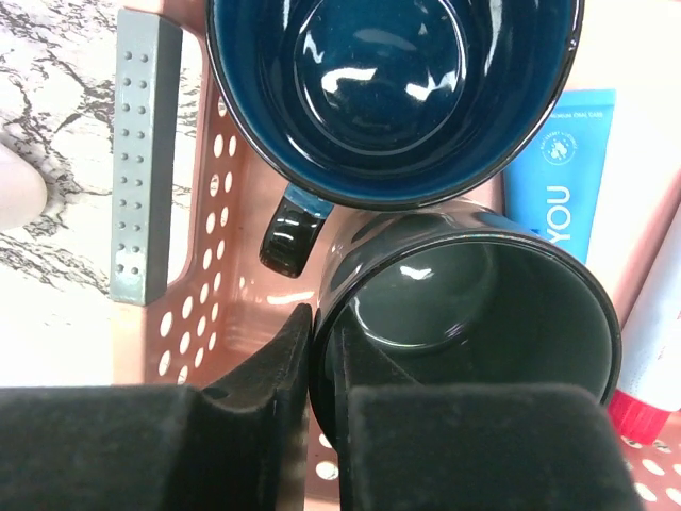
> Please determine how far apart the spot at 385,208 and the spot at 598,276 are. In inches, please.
5.7
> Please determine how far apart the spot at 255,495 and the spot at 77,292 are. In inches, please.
7.9
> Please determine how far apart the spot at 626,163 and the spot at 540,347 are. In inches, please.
4.0
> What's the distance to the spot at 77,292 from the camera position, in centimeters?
21.3
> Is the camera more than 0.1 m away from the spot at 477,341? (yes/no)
yes
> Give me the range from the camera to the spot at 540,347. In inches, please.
5.8
